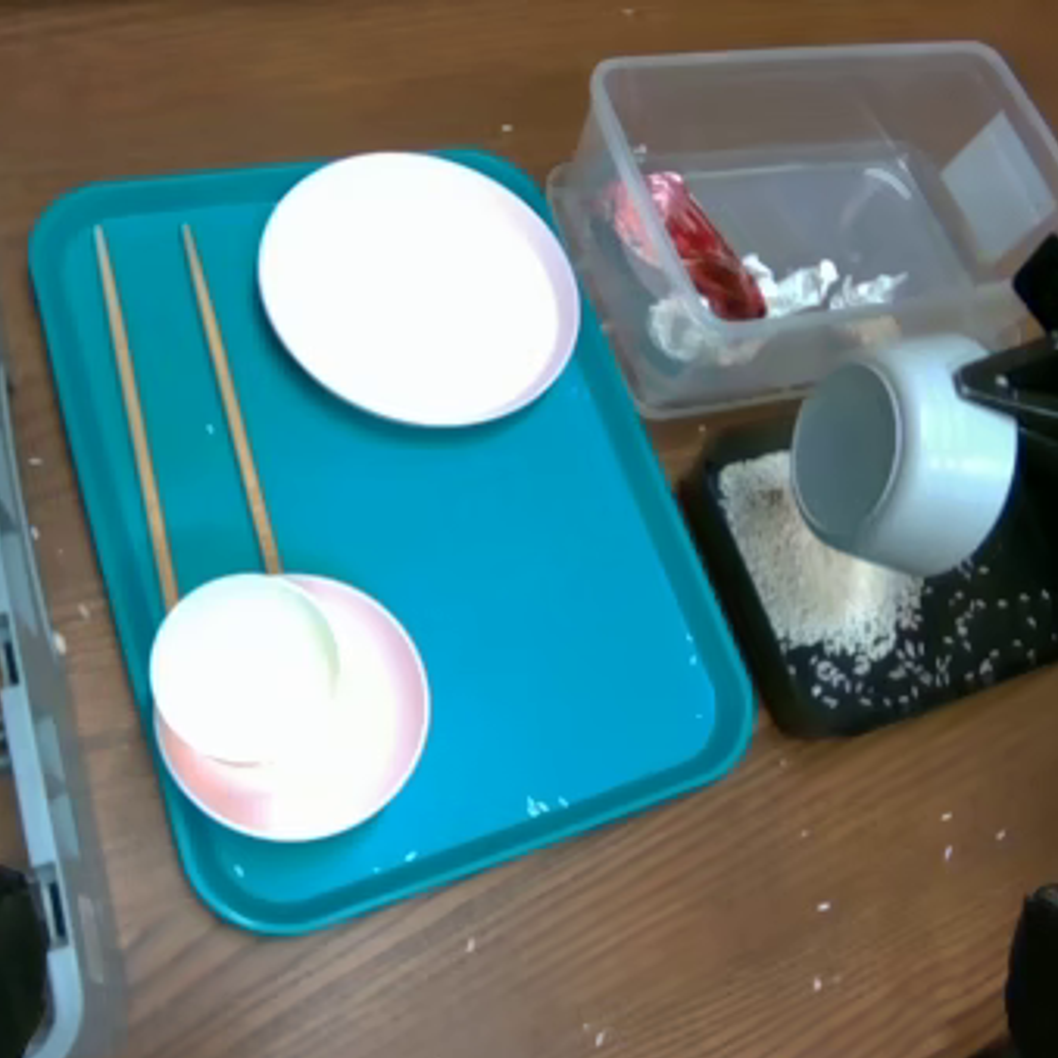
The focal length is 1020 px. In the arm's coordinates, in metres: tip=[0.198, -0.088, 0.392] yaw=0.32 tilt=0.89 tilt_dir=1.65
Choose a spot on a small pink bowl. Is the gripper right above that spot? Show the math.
Small pink bowl: at (288, 800)
Where the gripper would land: (266, 972)
Gap right in the image ≈ 0.000 m
Gap up in the image ≈ 0.069 m
Image right, in the arm's axes = (cos(yaw), sin(yaw)) = (cos(0.32), sin(0.32)) = (0.949, 0.315)
Image up, in the arm's axes = (-sin(yaw), cos(yaw)) = (-0.315, 0.949)
Move = gap right * image right + gap up * image up = 0.000 * (0.949, 0.315) + 0.069 * (-0.315, 0.949) = (-0.022, 0.065) m
Goal = tip + move = (0.198, -0.088) + (-0.022, 0.065) = (0.176, -0.023) m
Distance to move = sqrt((-0.022)^2 + 0.065^2) = 0.069 m
Lined up (within 0.02 m)? 0.069 >= 0.02, so no
